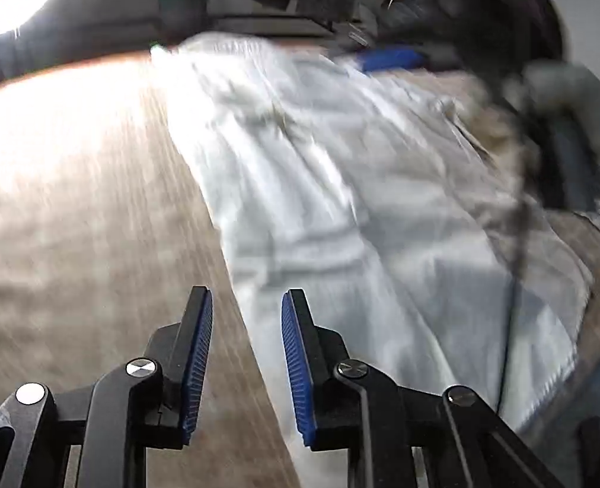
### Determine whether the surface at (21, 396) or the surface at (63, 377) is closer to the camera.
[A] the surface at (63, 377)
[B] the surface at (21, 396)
[B] the surface at (21, 396)

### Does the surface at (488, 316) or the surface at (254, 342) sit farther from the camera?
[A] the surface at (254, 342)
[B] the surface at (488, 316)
[B] the surface at (488, 316)

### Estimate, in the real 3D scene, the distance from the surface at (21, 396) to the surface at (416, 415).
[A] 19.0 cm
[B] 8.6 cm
[B] 8.6 cm

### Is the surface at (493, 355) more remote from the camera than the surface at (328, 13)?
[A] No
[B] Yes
[A] No

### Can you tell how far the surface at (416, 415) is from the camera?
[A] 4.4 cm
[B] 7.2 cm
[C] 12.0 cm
[B] 7.2 cm

